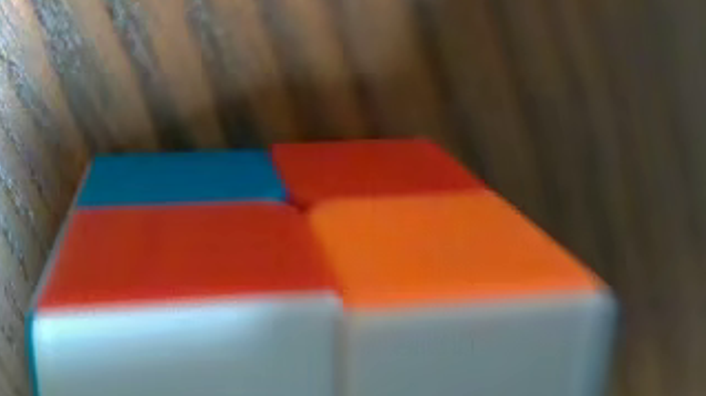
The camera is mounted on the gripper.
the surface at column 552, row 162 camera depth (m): 0.12
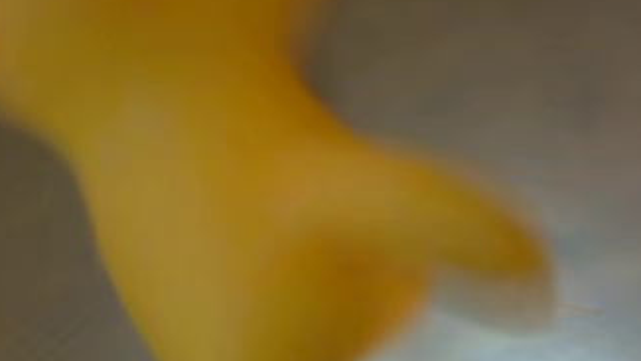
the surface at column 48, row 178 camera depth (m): 0.22
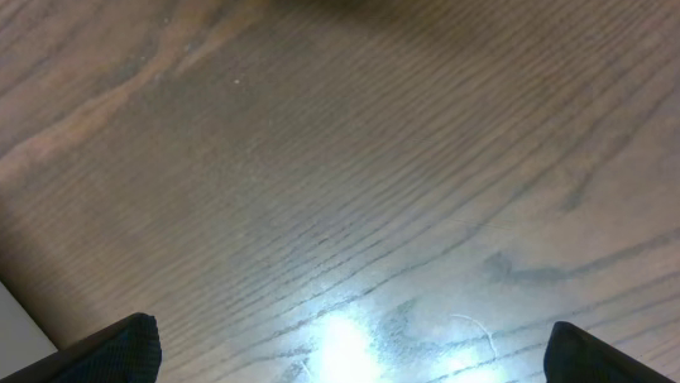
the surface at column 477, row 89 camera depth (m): 0.22
